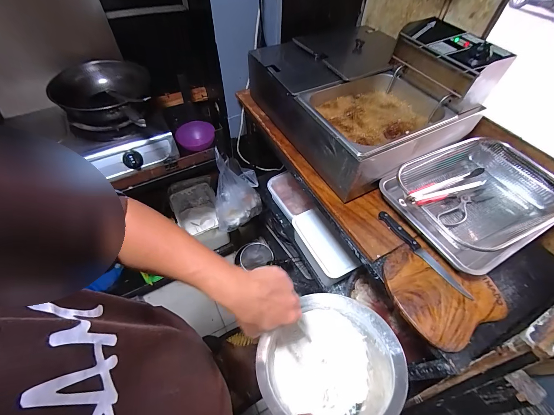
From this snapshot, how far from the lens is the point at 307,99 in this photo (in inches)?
27.44

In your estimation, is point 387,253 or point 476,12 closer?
point 387,253

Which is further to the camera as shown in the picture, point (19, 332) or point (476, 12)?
point (476, 12)

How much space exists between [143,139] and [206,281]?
2.285 feet

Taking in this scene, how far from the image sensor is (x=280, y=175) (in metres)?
1.15

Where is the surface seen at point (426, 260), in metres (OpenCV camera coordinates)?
(0.332, 0.119, 0.592)

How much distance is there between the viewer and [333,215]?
675 millimetres

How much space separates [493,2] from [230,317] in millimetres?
1511

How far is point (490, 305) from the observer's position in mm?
533

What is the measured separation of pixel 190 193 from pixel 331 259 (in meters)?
0.94

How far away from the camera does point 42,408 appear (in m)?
0.18

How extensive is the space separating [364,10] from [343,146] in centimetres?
77.6

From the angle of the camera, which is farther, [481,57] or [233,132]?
[233,132]

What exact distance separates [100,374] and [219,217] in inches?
35.99

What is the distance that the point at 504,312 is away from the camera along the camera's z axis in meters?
0.53

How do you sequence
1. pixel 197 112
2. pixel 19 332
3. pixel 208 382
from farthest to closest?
pixel 197 112 > pixel 208 382 > pixel 19 332

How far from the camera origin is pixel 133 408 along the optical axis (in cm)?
25.9

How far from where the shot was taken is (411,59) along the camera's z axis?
725 millimetres

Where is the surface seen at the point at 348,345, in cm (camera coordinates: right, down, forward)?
(16.2, 31.5, 60.3)

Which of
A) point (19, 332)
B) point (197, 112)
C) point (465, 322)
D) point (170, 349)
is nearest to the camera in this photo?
point (19, 332)

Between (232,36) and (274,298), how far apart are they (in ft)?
3.37

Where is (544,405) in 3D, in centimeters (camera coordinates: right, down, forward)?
(106.6, 79.0, 105.8)

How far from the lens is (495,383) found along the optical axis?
478 millimetres
